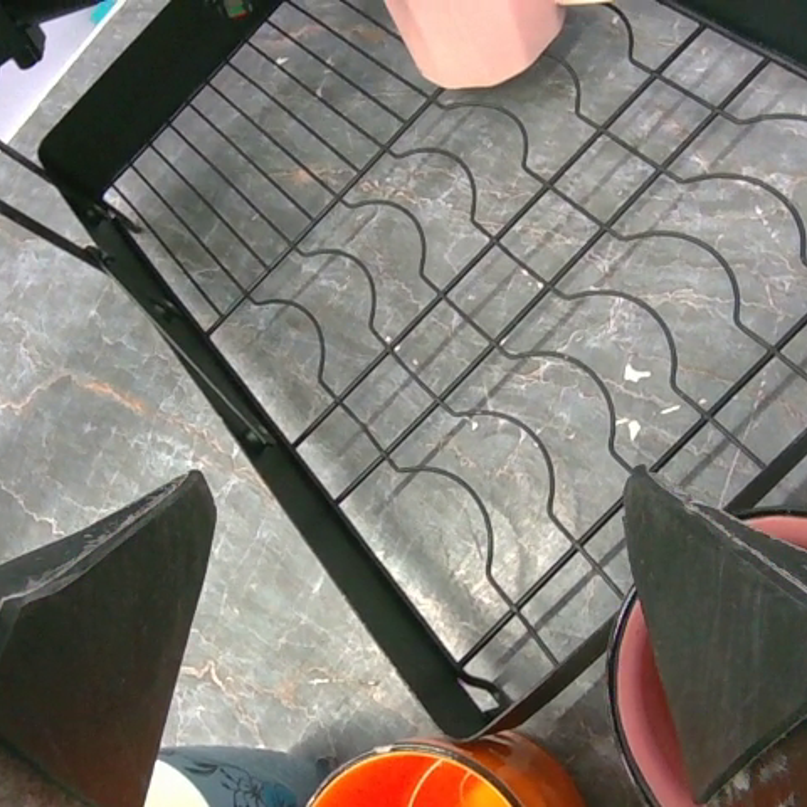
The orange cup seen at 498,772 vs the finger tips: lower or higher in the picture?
The orange cup seen at 498,772 is lower in the picture.
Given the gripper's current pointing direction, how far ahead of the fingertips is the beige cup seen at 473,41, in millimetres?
Approx. 258mm.
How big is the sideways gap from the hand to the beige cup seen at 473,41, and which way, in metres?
Should be 0.024m to the right.
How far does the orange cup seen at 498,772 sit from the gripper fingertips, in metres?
roughly 0.123m
